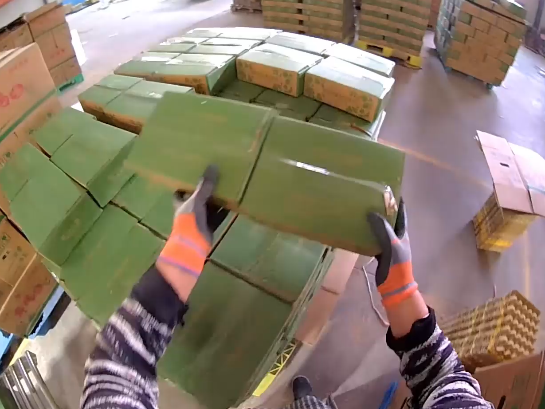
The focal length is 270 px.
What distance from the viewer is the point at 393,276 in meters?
0.378

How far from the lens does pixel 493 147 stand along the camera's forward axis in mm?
1287

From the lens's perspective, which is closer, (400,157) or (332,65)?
(400,157)

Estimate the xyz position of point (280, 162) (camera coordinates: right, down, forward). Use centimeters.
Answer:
(1.3, -7.0, 46.0)

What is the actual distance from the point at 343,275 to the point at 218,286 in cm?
100.1

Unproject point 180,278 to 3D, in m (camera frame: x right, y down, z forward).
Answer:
(-0.131, 0.109, 0.369)

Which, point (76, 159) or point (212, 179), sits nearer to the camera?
point (212, 179)

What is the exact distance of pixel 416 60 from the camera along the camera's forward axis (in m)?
3.198

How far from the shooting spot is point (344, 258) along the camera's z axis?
4.475ft

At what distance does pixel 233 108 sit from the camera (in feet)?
1.583

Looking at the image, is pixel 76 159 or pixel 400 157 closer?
pixel 400 157

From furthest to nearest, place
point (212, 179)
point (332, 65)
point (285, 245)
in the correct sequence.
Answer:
1. point (332, 65)
2. point (285, 245)
3. point (212, 179)

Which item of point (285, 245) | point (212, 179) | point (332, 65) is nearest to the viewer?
point (212, 179)

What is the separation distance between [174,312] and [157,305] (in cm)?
2.8

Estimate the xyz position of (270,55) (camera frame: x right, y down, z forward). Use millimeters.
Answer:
(0, -518, 853)

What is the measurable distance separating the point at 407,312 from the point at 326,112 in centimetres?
62.4

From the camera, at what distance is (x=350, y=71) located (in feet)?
2.604

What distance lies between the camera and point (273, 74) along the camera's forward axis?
0.815 meters

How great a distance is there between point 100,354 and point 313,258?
394 millimetres

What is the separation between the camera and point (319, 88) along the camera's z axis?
0.784 meters

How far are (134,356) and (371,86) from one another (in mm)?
877

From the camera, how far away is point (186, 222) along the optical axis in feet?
1.282

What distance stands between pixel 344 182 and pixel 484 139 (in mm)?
1606
